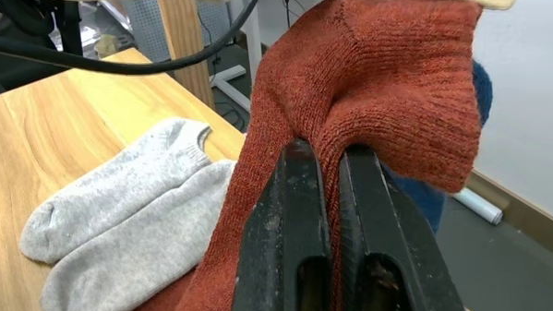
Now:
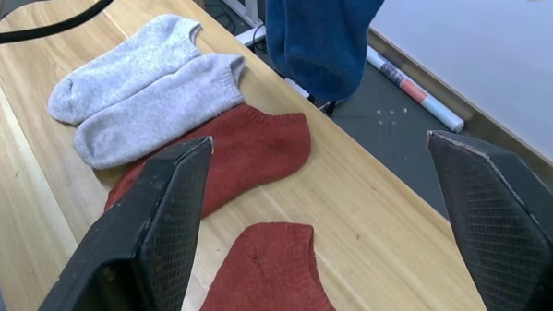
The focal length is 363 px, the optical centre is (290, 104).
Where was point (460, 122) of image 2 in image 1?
[497, 212]
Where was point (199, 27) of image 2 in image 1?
[209, 129]
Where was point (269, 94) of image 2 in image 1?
hidden
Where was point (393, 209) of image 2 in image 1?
out of view
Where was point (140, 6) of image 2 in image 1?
[143, 110]
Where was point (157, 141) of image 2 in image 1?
[153, 285]
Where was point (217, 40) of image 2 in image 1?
[230, 143]
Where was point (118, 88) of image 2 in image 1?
[110, 210]
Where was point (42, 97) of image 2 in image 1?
[16, 226]
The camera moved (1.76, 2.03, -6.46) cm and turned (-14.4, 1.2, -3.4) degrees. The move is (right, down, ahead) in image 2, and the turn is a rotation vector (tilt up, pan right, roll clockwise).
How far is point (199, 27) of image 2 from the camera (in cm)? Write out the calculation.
Match in image 1: (209, 129)
Lens distortion: small
Corrected for the turn = (209, 129) rotated by (14.4, -1.2, 3.4) degrees = (201, 32)
Disparity in y = 32 - 27 = 5 px, too small to triangulate
Depth ≈ 46.3 cm
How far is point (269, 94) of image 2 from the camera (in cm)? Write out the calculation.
Match in image 1: hidden, so can't triangulate
Depth ≈ 40.0 cm
